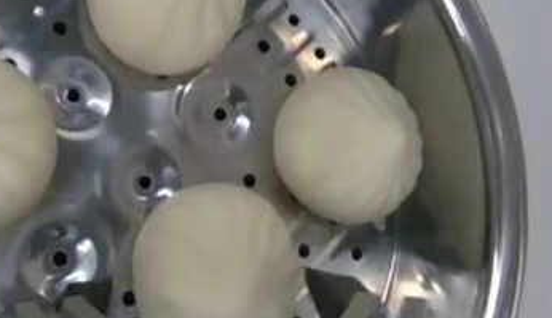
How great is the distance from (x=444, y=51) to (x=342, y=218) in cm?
9.2

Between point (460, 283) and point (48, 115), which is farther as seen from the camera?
point (460, 283)

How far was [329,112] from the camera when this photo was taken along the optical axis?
24.5 cm

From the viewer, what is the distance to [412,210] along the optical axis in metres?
0.275

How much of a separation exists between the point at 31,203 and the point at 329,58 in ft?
0.554

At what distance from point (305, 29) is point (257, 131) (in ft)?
0.201

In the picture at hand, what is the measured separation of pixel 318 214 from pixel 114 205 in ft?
0.326

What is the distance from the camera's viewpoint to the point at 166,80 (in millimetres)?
246

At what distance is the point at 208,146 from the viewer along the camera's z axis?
0.833 ft

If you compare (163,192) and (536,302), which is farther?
(536,302)

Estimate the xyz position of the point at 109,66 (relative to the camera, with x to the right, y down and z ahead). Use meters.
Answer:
(-0.078, -0.043, 0.236)

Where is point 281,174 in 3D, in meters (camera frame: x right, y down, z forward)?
(0.002, 0.008, 0.258)

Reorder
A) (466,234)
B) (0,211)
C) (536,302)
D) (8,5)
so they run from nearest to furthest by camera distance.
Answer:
(0,211) → (8,5) → (466,234) → (536,302)

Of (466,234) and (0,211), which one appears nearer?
(0,211)

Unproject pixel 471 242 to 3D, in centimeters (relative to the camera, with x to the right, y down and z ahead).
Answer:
(8.3, 3.6, 24.4)

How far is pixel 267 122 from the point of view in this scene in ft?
0.882

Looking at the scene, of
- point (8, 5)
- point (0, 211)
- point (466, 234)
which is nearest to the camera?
point (0, 211)

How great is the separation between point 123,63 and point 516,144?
0.175m

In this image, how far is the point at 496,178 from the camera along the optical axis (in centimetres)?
24.1

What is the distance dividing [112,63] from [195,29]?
4.5 centimetres

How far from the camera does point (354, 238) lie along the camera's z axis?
0.282 meters

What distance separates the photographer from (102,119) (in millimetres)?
233

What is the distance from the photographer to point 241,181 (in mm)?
259
